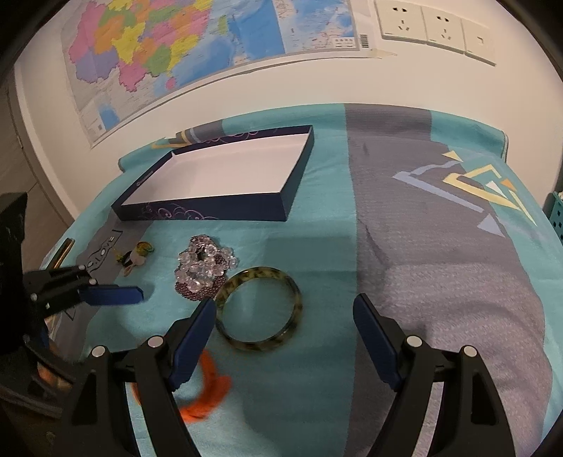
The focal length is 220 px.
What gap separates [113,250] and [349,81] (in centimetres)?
47.6

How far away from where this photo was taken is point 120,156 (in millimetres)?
543

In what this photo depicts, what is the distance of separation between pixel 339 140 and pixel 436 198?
0.18m

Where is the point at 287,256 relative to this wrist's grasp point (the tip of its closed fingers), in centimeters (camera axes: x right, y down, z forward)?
(0.2, -2.6, 4.0)

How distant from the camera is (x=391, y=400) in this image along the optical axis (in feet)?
0.27

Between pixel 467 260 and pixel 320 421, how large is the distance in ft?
0.51

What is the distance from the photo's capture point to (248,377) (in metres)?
0.11

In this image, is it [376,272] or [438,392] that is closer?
[438,392]

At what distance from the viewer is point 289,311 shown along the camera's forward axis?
13.7cm

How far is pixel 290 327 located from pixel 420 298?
3.42 inches

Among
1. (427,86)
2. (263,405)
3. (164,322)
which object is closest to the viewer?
(263,405)

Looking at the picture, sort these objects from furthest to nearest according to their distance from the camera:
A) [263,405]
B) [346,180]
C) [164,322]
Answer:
[346,180]
[164,322]
[263,405]

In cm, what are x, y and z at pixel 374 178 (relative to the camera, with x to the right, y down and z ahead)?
(10.0, -7.1, 21.6)

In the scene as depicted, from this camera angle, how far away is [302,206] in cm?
20.8

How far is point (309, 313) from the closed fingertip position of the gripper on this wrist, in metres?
0.02

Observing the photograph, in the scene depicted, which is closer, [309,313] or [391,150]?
[309,313]

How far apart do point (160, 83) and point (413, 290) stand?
1.995 ft

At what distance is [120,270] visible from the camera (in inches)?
8.00

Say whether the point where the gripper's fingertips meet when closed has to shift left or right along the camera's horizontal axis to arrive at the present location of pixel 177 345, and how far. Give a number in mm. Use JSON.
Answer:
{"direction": "left", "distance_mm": 42}

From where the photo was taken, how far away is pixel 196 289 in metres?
0.15

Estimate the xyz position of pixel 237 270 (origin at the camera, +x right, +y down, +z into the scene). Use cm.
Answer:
(-3.7, 2.2, 16.9)

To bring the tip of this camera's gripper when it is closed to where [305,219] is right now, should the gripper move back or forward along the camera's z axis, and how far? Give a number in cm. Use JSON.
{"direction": "forward", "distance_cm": 6.5}

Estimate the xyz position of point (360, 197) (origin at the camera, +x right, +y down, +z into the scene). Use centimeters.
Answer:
(7.6, -4.5, 20.0)

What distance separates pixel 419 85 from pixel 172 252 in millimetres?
473

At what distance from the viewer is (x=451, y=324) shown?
0.321 feet

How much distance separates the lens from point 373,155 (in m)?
0.25

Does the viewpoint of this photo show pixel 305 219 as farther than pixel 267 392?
Yes
